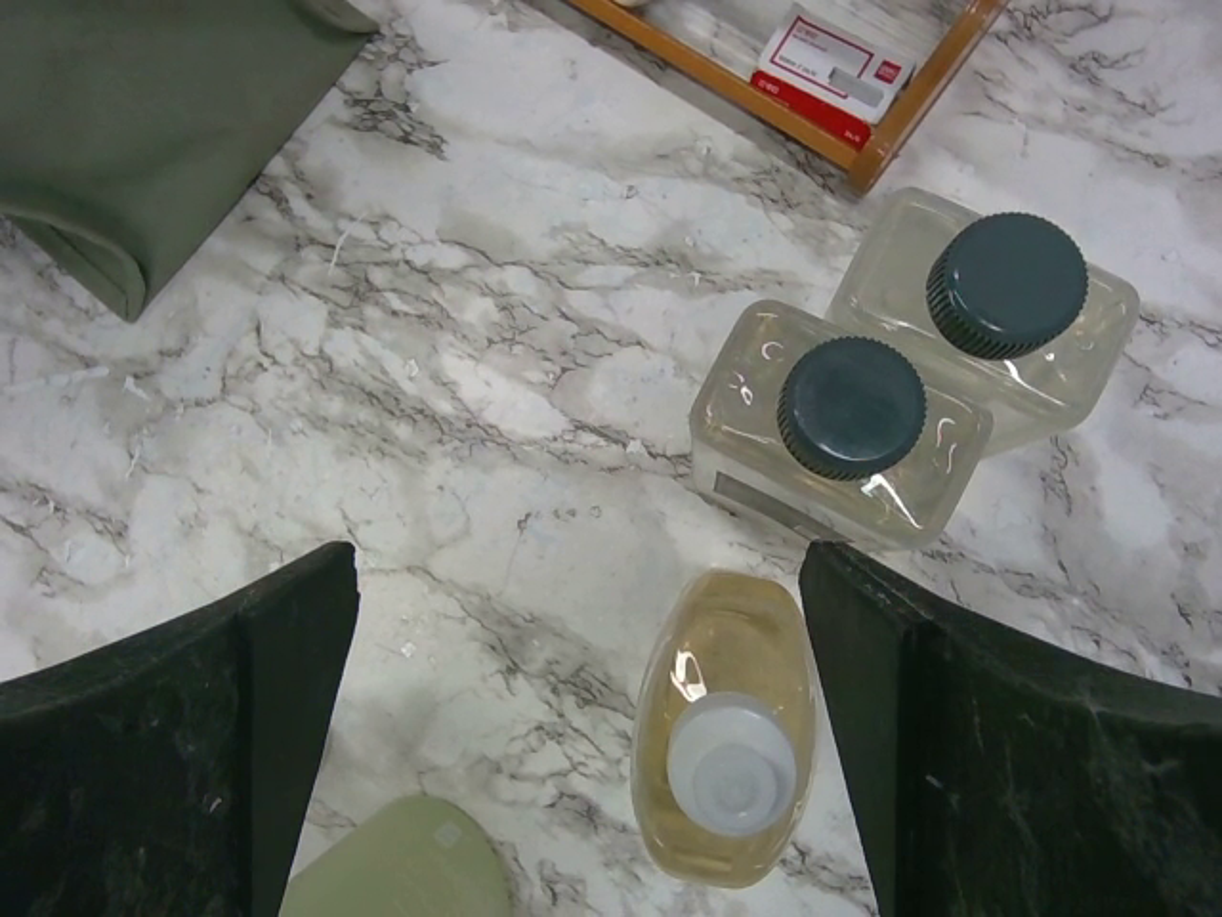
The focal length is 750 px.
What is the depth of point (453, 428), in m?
0.382
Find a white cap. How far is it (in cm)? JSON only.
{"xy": [732, 763], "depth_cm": 17.0}
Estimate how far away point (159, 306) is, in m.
0.409
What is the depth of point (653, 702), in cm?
20.9
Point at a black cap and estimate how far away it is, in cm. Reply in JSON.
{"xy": [850, 411], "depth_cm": 18.4}
